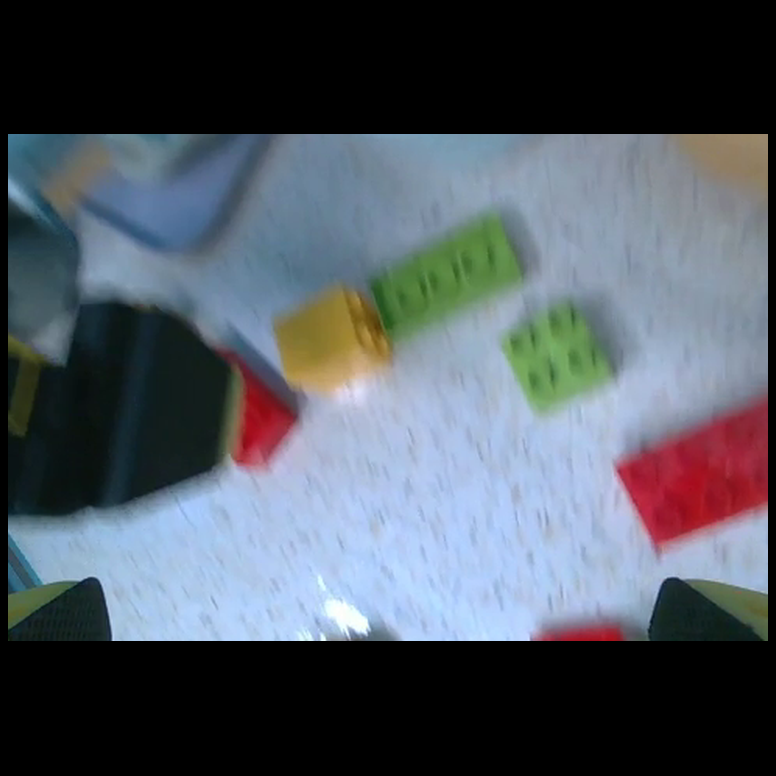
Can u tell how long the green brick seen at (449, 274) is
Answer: 64 mm.
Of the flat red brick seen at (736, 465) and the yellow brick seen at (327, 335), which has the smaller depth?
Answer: The flat red brick.
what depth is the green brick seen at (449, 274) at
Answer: 263 mm.
